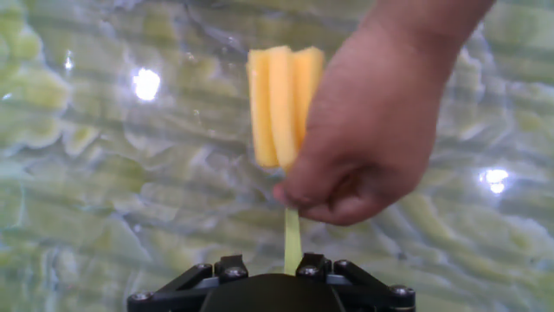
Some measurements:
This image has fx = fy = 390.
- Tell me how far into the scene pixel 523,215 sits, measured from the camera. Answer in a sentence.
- The depth is 12.0in.
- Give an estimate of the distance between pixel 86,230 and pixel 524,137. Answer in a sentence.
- I'd say 15.0in.
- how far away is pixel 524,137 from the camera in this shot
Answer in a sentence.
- It's roughly 12.0in from the lens.
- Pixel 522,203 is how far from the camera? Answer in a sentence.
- I'd say 12.0in.
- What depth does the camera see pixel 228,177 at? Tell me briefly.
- 13.4in.
